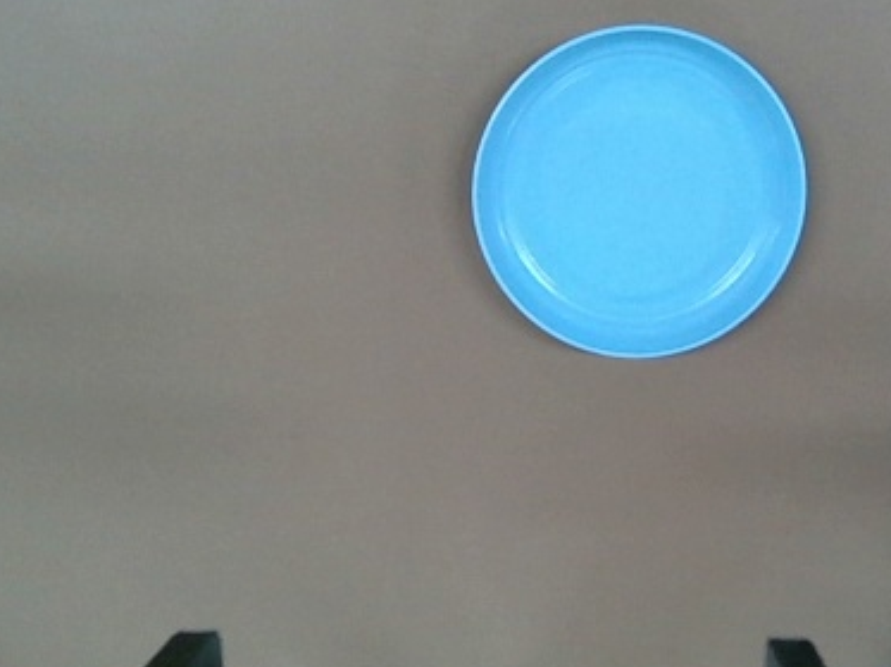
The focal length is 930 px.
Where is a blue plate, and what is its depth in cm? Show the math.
Location: (639, 172)
Edge pixels: (472, 191), (806, 191)
Size in pixels = 806 - 472 = 334 px
Actual size: about 19.8 cm
Depth = focal length * actual size / size in pixels = 930 * 19.8 / 334 = 55.1 cm
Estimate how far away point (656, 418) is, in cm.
60.6
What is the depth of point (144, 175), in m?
0.575
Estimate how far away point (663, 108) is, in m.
0.545
